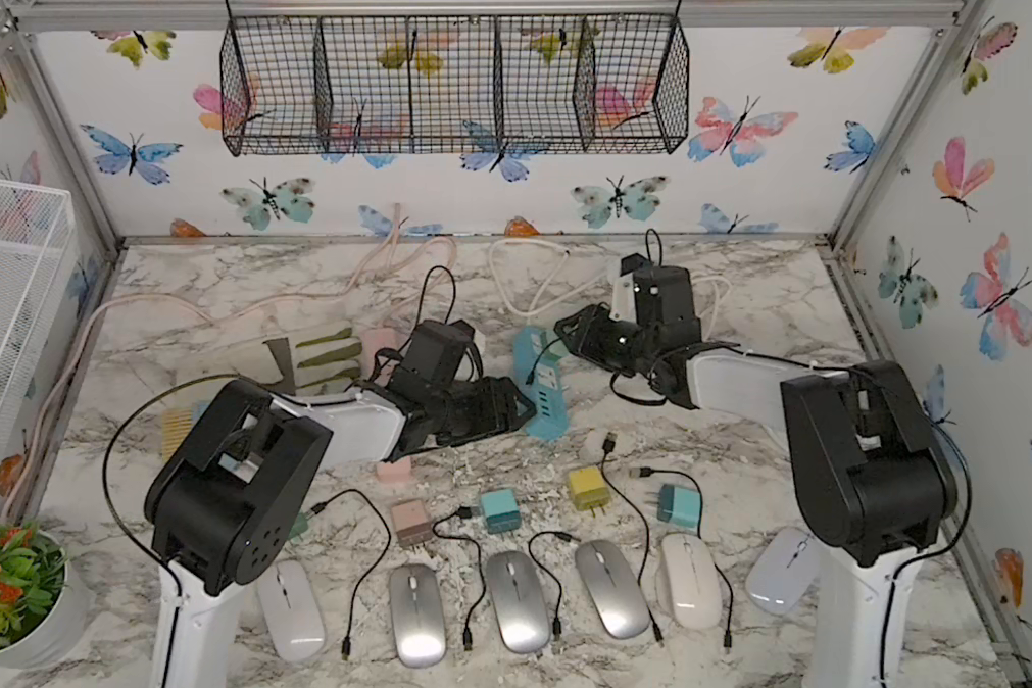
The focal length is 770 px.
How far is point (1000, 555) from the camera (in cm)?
93.0
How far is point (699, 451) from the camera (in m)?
0.997
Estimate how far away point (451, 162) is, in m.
1.174
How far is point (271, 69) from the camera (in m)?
0.998
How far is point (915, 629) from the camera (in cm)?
85.6
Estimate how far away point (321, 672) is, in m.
0.829
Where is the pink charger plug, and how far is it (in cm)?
(413, 519), 91.6 cm
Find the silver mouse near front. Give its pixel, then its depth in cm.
(419, 624), 83.6 cm
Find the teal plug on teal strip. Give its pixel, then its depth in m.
(676, 504), 0.923 m
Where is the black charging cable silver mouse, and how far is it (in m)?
(463, 513), 0.940 m
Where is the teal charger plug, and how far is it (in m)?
(501, 510), 0.925 m
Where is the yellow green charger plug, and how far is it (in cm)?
(590, 492), 94.4 cm
